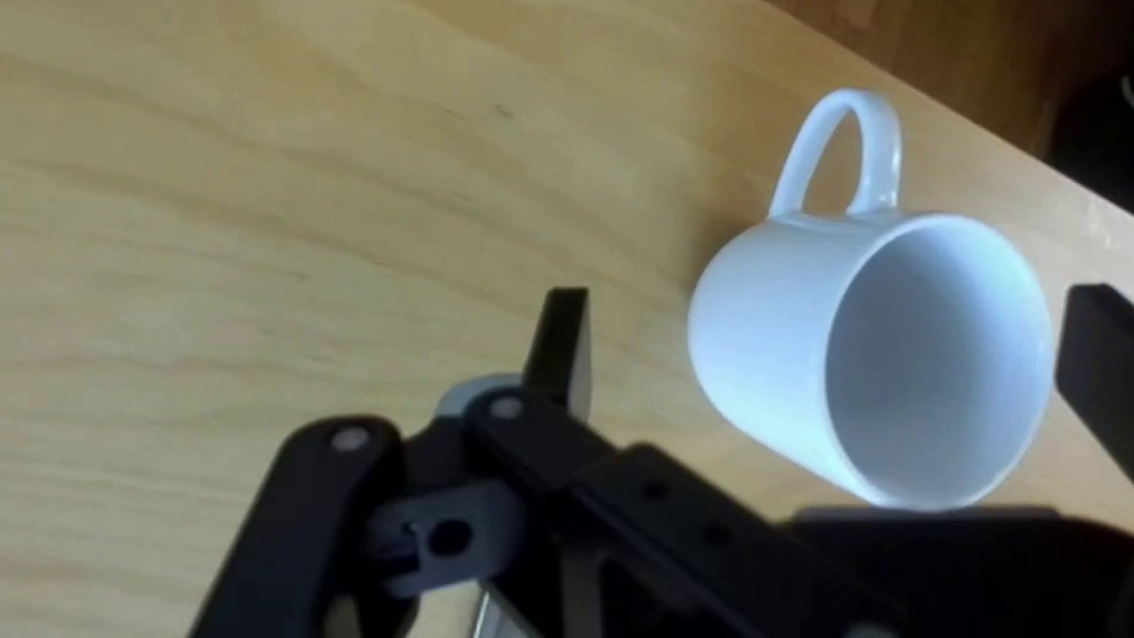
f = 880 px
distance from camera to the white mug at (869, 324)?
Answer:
approximately 12.3 inches
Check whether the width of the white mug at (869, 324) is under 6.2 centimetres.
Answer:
nope
